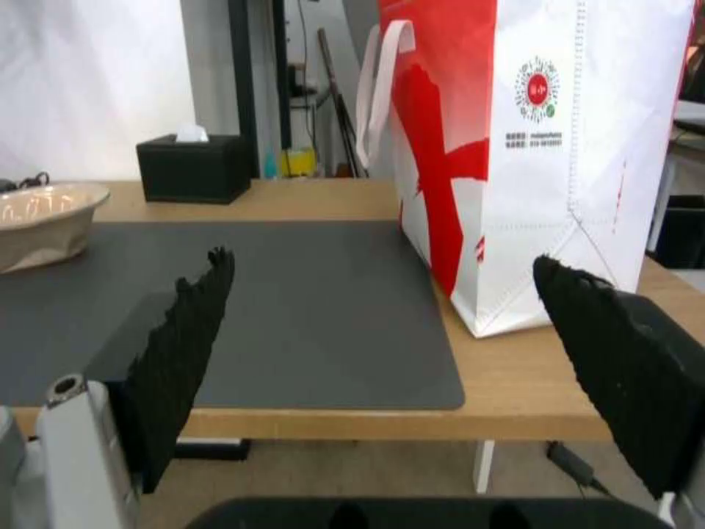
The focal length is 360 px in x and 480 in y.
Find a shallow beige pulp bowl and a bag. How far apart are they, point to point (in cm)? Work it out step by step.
Shallow beige pulp bowl: pixel (45, 221), depth ~ 48.6 cm
Bag: pixel (532, 112), depth ~ 34.4 cm
Gap in the image plane ~ 60.4 cm
Depth gap = 48.6 - 34.4 = 14.2 cm
Straight-line distance = sqrt(gap in the image plane**2 + depth gap**2) = sqrt(60.4**2 + 14.2**2) = 62.0 cm
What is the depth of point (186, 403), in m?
0.093
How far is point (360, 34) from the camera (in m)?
1.951
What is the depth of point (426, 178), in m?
0.407
